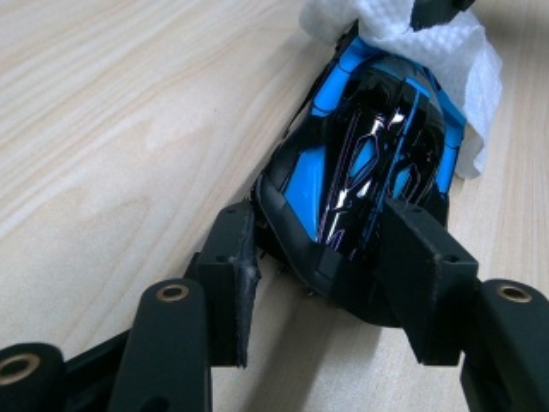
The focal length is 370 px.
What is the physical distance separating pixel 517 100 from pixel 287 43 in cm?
14.2

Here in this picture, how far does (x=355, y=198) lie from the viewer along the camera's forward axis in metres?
0.10

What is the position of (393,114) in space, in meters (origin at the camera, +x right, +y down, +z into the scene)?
(0.035, -0.027, 0.108)

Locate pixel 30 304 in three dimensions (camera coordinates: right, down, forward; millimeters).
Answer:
(-71, 29, 111)

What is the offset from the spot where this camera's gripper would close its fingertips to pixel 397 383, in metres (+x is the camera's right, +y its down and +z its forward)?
(0.026, 0.050, 0.006)

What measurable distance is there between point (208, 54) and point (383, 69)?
96 mm

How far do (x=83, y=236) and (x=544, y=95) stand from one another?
10.48 inches

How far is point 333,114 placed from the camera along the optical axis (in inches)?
4.37

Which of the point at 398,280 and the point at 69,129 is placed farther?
the point at 69,129

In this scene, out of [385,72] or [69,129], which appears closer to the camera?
[385,72]

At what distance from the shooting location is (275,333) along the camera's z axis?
12.0 centimetres

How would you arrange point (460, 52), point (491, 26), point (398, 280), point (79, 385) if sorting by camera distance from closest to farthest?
point (79, 385)
point (398, 280)
point (460, 52)
point (491, 26)

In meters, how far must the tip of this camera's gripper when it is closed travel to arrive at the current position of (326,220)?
0.02

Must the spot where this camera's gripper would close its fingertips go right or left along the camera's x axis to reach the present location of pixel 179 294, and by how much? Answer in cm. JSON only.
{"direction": "left", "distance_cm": 3.1}

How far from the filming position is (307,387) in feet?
0.37

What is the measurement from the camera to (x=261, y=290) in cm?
12.7

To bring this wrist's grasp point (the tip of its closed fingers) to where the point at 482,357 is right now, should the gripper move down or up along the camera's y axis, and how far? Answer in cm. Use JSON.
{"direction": "down", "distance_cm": 1.9}

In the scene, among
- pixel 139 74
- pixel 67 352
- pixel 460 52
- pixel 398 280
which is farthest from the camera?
pixel 139 74

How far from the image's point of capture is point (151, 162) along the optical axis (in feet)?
0.47

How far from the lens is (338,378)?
0.12m

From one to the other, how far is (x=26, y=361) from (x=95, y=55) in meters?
0.15

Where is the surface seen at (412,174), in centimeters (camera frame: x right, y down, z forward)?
(4.1, -0.9, 10.7)

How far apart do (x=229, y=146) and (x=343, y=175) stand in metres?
0.07

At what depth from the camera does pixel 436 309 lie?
0.07m

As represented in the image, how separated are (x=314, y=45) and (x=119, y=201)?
13.6cm

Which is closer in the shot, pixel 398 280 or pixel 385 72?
pixel 398 280

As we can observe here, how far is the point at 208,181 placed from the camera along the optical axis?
0.476 ft
